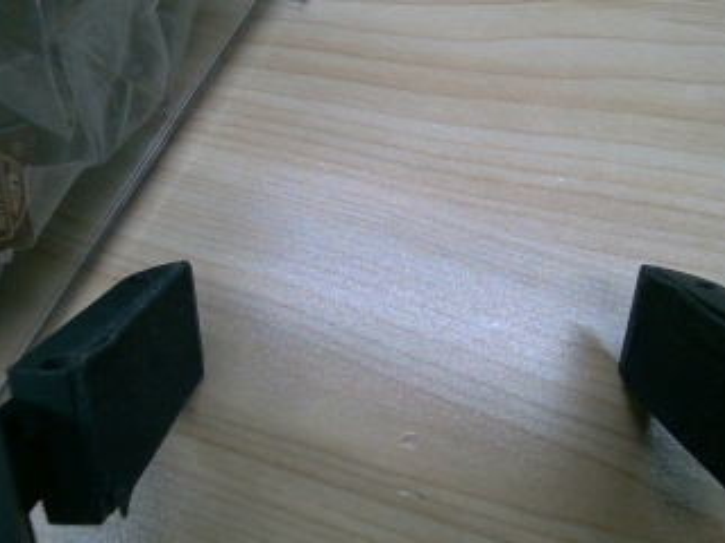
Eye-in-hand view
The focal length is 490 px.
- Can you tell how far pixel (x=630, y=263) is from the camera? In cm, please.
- It's roughly 10.7 centimeters from the lens.
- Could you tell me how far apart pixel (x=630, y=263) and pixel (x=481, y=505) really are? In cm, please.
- Best guess: 6.1 centimeters.
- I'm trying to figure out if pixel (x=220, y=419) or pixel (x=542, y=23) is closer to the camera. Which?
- Pixel (x=220, y=419) is closer.
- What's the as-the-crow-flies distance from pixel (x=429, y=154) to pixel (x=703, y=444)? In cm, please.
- ~8.0 centimeters
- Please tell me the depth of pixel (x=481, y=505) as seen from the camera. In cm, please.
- Estimated at 8.8 centimeters.
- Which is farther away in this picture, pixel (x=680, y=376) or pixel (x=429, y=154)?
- I think pixel (x=429, y=154).
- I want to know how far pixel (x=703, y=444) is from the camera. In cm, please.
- Somewhere near 7.1 centimeters.
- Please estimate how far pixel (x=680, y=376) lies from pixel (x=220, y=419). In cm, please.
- approx 8.0 centimeters
